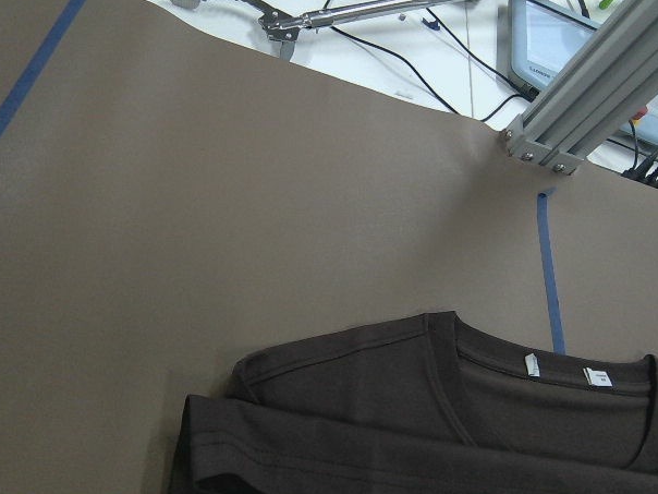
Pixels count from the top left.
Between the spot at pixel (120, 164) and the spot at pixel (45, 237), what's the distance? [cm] 6.7
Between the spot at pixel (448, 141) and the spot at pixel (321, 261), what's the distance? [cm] 17.7
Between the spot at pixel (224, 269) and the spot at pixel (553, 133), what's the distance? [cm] 29.3
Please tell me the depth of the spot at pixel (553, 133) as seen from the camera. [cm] 41.9
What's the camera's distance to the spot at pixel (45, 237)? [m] 0.288
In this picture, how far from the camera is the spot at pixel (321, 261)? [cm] 33.8
